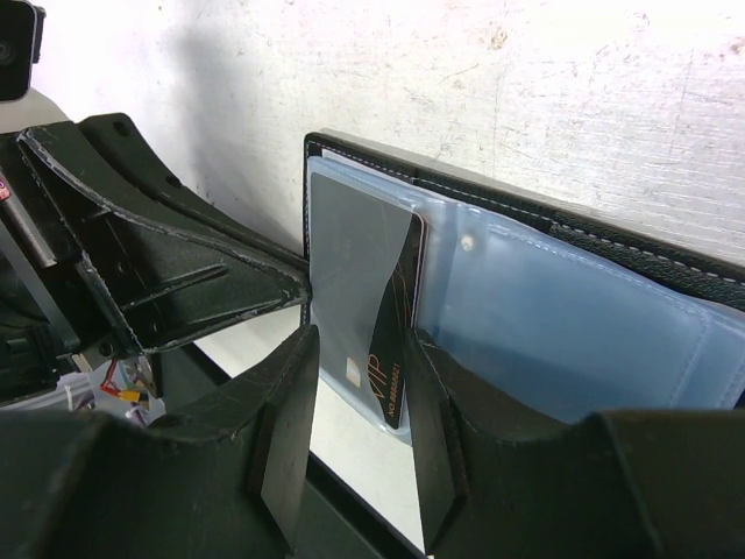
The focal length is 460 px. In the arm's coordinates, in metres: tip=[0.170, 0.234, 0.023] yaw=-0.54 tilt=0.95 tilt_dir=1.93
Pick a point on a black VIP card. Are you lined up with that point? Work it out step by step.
Black VIP card: at (366, 239)
Going straight down, the gripper lands at: (390, 323)
Gap right in the picture ≈ -0.011 m
Gap up in the picture ≈ 0.027 m
Picture right, in the arm's axes = (cos(yaw), sin(yaw)) = (cos(-0.54), sin(-0.54)) = (0.858, -0.514)
Picture up, in the arm's axes = (-sin(yaw), cos(yaw)) = (0.514, 0.858)
Move = gap right · picture right + gap up · picture up = -0.011 · (0.858, -0.514) + 0.027 · (0.514, 0.858) = (0.004, 0.029) m
New position = tip + move = (0.170, 0.234) + (0.004, 0.029) = (0.174, 0.263) m
Length of the move = √(0.004² + 0.029²) = 0.029 m
Lined up (within 0.02 m)? 0.029 ≥ 0.02, so no
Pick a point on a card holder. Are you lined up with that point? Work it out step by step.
Card holder: at (565, 328)
Going straight down, the gripper lands at: (390, 323)
Gap right in the picture ≈ 0.057 m
Gap up in the picture ≈ 0.017 m
Picture right, in the arm's axes = (cos(yaw), sin(yaw)) = (cos(-0.54), sin(-0.54)) = (0.858, -0.514)
Picture up, in the arm's axes = (-sin(yaw), cos(yaw)) = (0.514, 0.858)
Move = gap right · picture right + gap up · picture up = 0.057 · (0.858, -0.514) + 0.017 · (0.514, 0.858) = (0.058, -0.015) m
New position = tip + move = (0.170, 0.234) + (0.058, -0.015) = (0.228, 0.219) m
Length of the move = √(0.058² + (-0.015)²) = 0.060 m
Lined up (within 0.02 m)? 0.060 ≥ 0.02, so no
